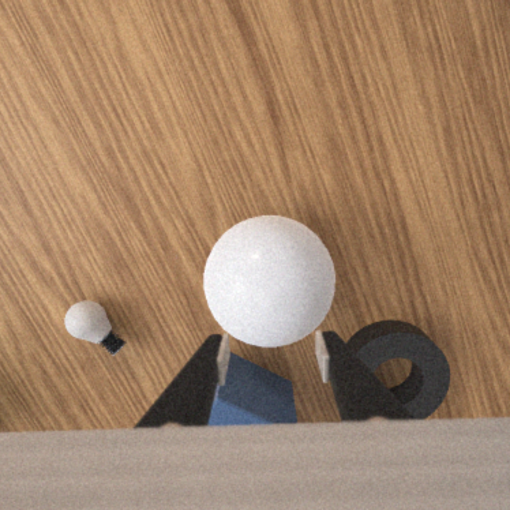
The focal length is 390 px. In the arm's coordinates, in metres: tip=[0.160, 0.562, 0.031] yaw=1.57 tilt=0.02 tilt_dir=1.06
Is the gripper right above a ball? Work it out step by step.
Ball: pixel (269, 281)
Going straight down, the gripper lands at: (270, 309)
Error right in the image ≈ 0.000 m
Error up in the image ≈ 0.012 m
Image right, in the arm's axes = (cos(yaw), sin(yaw)) = (cos(1.57), sin(1.57)) = (0.001, 1.000)
Image up, in the arm's axes = (-sin(yaw), cos(yaw)) = (-1.000, 0.001)
Move = error right × image right + error up × image up = 0.000 × (0.001, 1.000) + 0.012 × (-1.000, 0.001) = (-0.012, 0.000) m
New position = tip + move = (0.160, 0.562) + (-0.012, 0.000) = (0.148, 0.562) m
Length of the move = √((-0.012)² + 0.000²) = 0.012 m
Lined up (within 0.02 m)? 0.012 < 0.02, so yes
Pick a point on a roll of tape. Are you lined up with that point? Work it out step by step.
Roll of tape: pixel (411, 345)
Going straight down, the gripper lands at: (270, 309)
Error right in the image ≈ 0.082 m
Error up in the image ≈ -0.044 m
Image right, in the arm's axes = (cos(yaw), sin(yaw)) = (cos(1.57), sin(1.57)) = (0.001, 1.000)
Image up, in the arm's axes = (-sin(yaw), cos(yaw)) = (-1.000, 0.001)
Move = error right × image right + error up × image up = 0.082 × (0.001, 1.000) + (-0.044) × (-1.000, 0.001) = (0.044, 0.082) m
New position = tip + move = (0.160, 0.562) + (0.044, 0.082) = (0.204, 0.644) m
Length of the move = √(0.044² + 0.082²) = 0.093 m
Lined up (within 0.02 m)? 0.093 ≥ 0.02, so no
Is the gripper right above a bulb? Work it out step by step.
Bulb: pixel (93, 326)
Going straight down, the gripper lands at: (270, 309)
Error right in the image ≈ -0.099 m
Error up in the image ≈ -0.025 m
Image right, in the arm's axes = (cos(yaw), sin(yaw)) = (cos(1.57), sin(1.57)) = (0.001, 1.000)
Image up, in the arm's axes = (-sin(yaw), cos(yaw)) = (-1.000, 0.001)
Move = error right × image right + error up × image up = -0.099 × (0.001, 1.000) + (-0.025) × (-1.000, 0.001) = (0.025, -0.099) m
New position = tip + move = (0.160, 0.562) + (0.025, -0.099) = (0.185, 0.463) m
Length of the move = √(0.025² + (-0.099)²) = 0.102 m
Lined up (within 0.02 m)? 0.102 ≥ 0.02, so no
